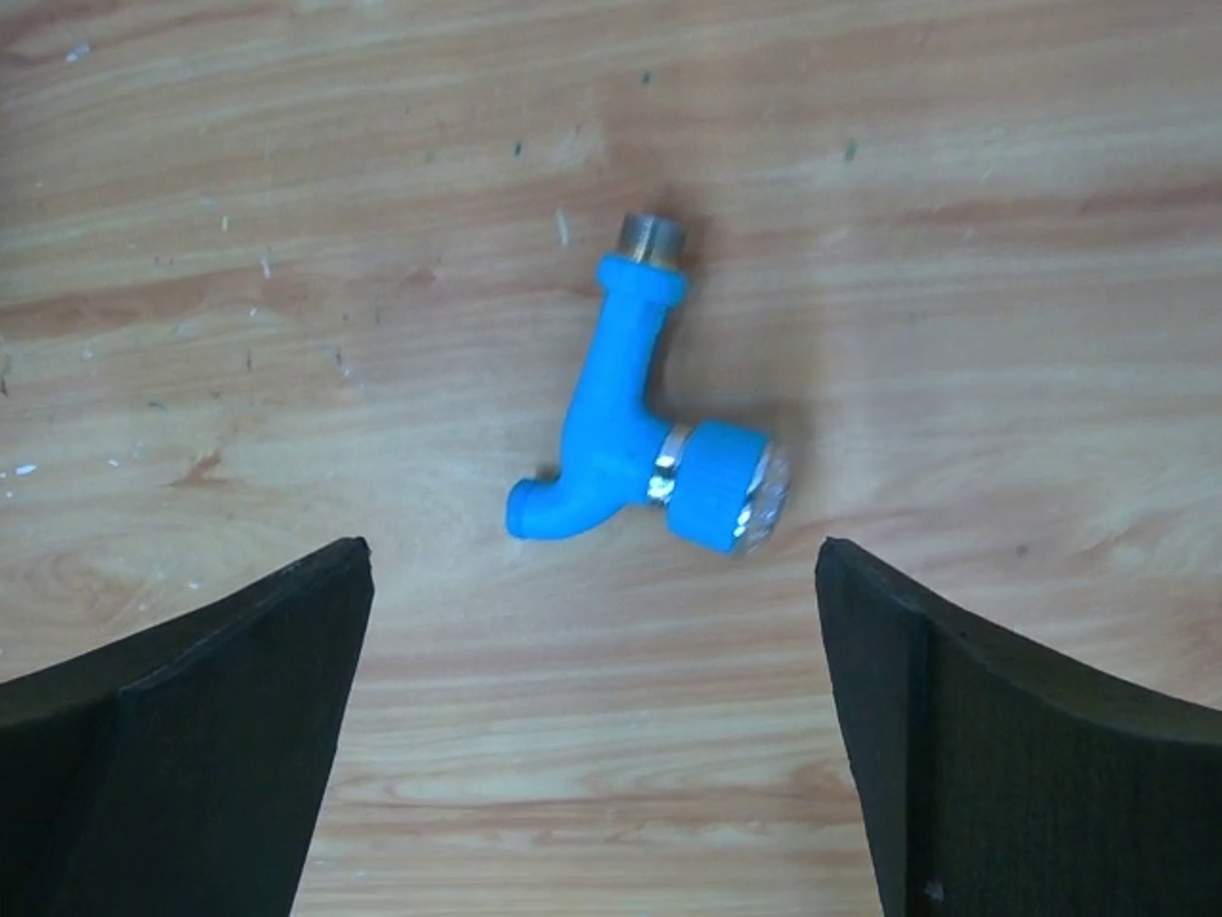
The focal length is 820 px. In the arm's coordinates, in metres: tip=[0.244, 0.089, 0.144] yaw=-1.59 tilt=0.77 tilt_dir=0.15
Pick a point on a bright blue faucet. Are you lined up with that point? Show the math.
Bright blue faucet: pixel (707, 469)
Where the gripper would land if lowered vertically: (655, 485)
Error right in the picture ≈ 0.016 m
Error up in the picture ≈ 0.006 m
Picture right, in the arm's axes = (cos(yaw), sin(yaw)) = (cos(-1.59), sin(-1.59)) = (-0.019, -1.000)
Picture up, in the arm's axes = (-sin(yaw), cos(yaw)) = (1.000, -0.019)
Move = error right × picture right + error up × picture up = 0.016 × (-0.019, -1.000) + 0.006 × (1.000, -0.019) = (0.006, -0.016) m
Goal = tip + move = (0.244, 0.089) + (0.006, -0.016) = (0.250, 0.073) m
Length of the move = √(0.006² + (-0.016)²) = 0.017 m
Lined up (within 0.02 m)? 0.017 < 0.02, so yes
